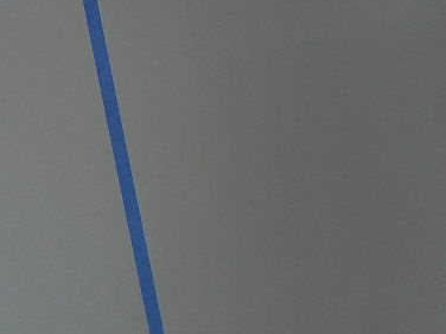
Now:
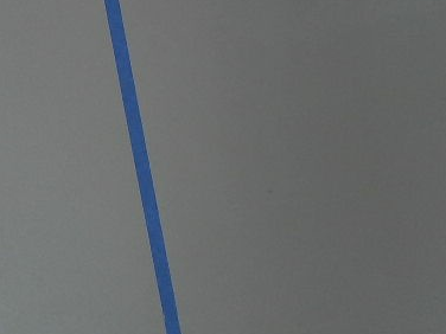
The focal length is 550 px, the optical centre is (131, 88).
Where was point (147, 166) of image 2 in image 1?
[130, 179]
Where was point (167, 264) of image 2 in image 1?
[151, 275]
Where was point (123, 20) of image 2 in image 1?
[105, 37]
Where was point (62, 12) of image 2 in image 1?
[45, 30]
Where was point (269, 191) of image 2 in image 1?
[250, 201]
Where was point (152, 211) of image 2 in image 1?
[136, 223]
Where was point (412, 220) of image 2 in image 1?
[389, 228]
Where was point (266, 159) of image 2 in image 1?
[246, 170]
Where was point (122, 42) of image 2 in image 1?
[104, 58]
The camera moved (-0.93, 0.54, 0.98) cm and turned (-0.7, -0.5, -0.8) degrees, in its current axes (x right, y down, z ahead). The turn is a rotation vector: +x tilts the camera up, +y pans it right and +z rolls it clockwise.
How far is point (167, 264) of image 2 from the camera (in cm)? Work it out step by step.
Same point in image 1: (151, 275)
Lens distortion: small
Corrected for the turn = (151, 275) rotated by (0.7, 0.5, 0.8) degrees = (153, 268)
Parallax in x = 153 - 167 = -14 px
Pixels from centre = 153 - 131 = 22 px
Depth = (focal length * move right - pixels from centre * move ahead) / parallax = (550 * (-0.93) - 22 * 0.98) / (-14) = (-511.5 - 21.56) / (-14) = -533.06 / (-14) = 38.1 cm
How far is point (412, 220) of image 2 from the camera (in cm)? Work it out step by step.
Same point in image 1: (389, 228)
Lens distortion: small
Corrected for the turn = (389, 228) rotated by (0.7, 0.5, 0.8) degrees = (392, 225)
Parallax in x = 392 - 412 = -20 px
Pixels from centre = 392 - 131 = 261 px
Depth = (focal length * move right - pixels from centre * move ahead) / parallax = (550 * (-0.93) - 261 * 0.98) / (-20) = (-511.5 - 255.78) / (-20) = -767.28 / (-20) = 38.4 cm
